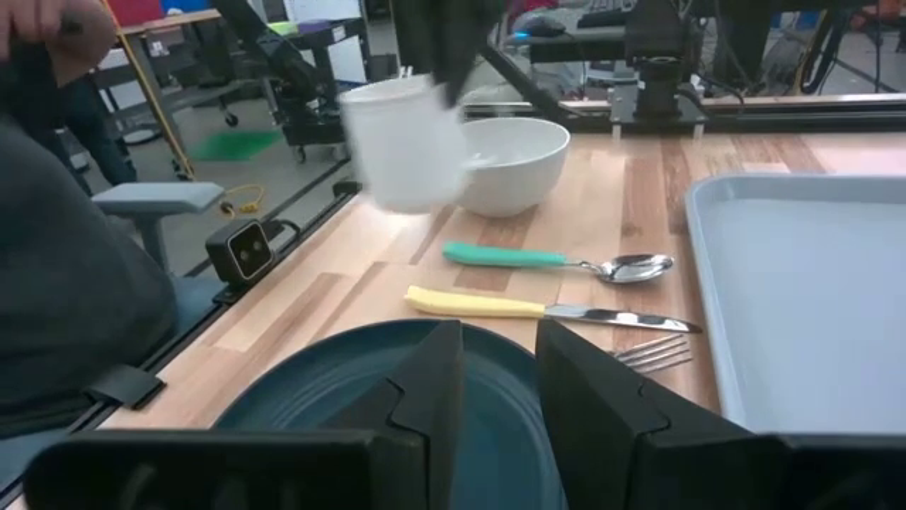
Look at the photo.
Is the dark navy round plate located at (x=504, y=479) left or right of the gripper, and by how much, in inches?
Estimate: 0.6 in to the right.
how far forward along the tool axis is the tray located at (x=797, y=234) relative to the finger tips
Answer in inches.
11.3 in more.
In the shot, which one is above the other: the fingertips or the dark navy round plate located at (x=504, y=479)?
In the shot, the fingertips are above the dark navy round plate located at (x=504, y=479).
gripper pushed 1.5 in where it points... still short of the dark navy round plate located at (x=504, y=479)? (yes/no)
Yes.
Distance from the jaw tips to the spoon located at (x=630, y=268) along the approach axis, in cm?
24.8 cm along the approach axis.
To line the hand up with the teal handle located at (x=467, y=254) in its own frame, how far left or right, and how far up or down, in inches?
It's 0.1 in to the right and 3.5 in down in the gripper's frame.
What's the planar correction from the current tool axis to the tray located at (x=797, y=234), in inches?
To center the tray located at (x=797, y=234) on the tool axis, the gripper moves 11.5 in to the right and 2.6 in down.
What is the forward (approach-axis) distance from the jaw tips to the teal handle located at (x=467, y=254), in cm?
29.8 cm in the pointing direction.
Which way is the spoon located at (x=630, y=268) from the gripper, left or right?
I'm going with right.
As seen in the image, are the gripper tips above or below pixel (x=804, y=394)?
The gripper tips appear above pixel (x=804, y=394) in the image.
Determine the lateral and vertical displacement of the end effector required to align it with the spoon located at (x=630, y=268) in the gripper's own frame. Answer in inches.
The alignment correction needed for the spoon located at (x=630, y=268) in the gripper's frame is 5.2 in to the right and 3.3 in down.
